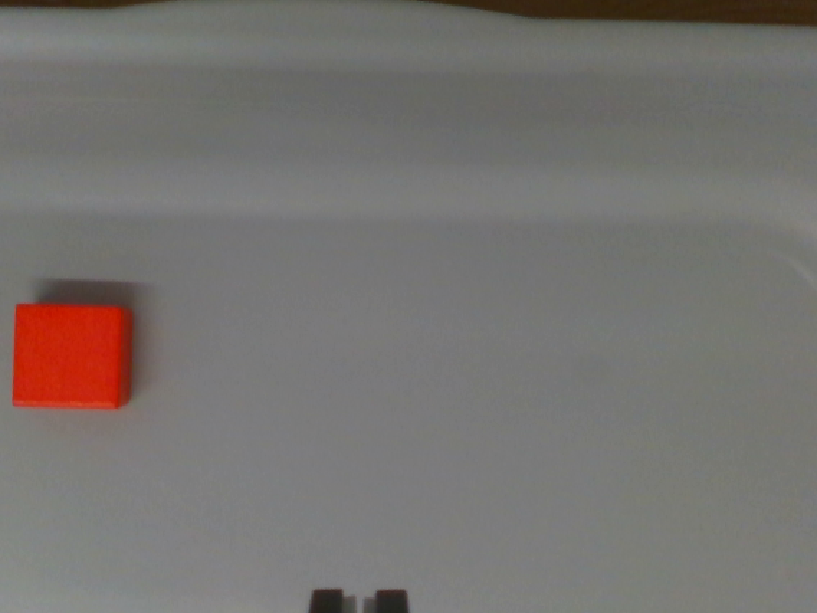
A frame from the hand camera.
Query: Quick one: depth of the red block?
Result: about 38.0 centimeters
